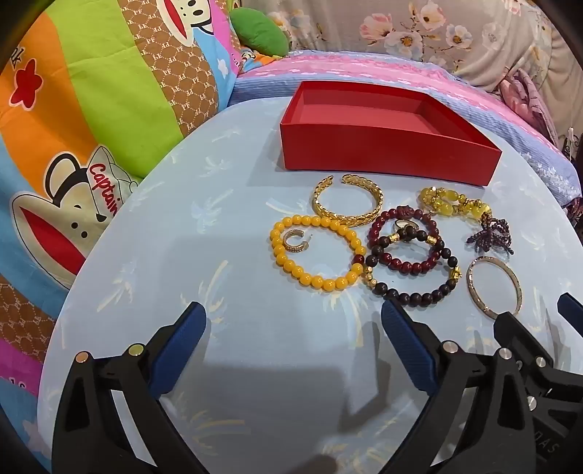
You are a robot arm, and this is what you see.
Prompt: what depth is the empty red box seen at <383, 153> at
Measure in cm.
Response: 18.4 cm

Prompt: I need to know if the surface at <223, 102> is closer than 90 cm to the camera. (yes/no)
Response: yes

Prompt: between the surface at <258, 86> and the gold cuff seen at <348, 202> which is further from camera
Response: the surface at <258, 86>

Prompt: What's the straight distance from the empty red box seen at <383, 153> over to the gold cuff seen at <348, 202>, in cm?
Response: 6.1 cm

Prompt: what depth is the surface at <289, 49> at
Measure in cm.
Response: 89.2 cm

Prompt: Distance of the surface at <289, 49> relative to the surface at <187, 284>, in cm?
Response: 128.2 cm

Prompt: From this vantage point, how far off is the surface at <117, 237>, in cm?
Response: 17.6 cm

